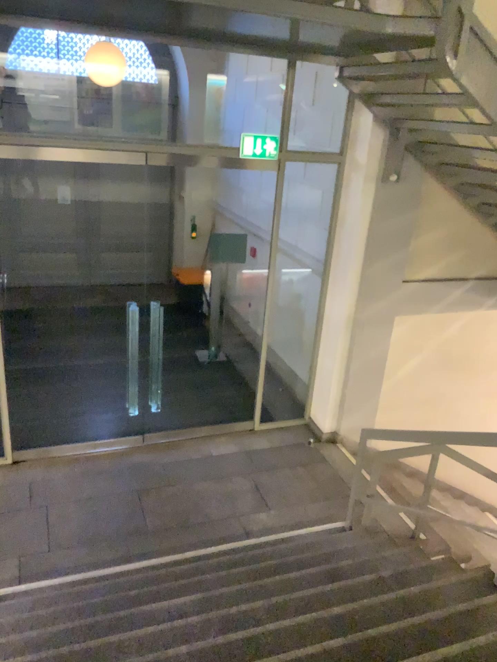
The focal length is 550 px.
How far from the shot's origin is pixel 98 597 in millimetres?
3330

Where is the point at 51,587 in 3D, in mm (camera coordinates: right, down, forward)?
(-1274, 1715, 3607)

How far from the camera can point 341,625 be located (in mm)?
2625

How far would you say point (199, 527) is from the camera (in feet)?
14.9

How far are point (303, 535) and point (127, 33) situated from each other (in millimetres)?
3864

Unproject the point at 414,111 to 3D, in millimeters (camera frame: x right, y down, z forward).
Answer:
(1327, -1694, 4414)

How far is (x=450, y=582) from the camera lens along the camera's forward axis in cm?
306

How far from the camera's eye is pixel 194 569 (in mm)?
3693

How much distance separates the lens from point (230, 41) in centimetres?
403

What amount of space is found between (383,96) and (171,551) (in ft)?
12.8

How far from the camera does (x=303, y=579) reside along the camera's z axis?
327 cm

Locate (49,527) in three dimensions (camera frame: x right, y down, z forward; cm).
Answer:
(-160, 165, 448)

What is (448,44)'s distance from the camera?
321 centimetres

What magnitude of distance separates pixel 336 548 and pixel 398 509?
1.13 metres

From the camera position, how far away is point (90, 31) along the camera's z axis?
3.77 m
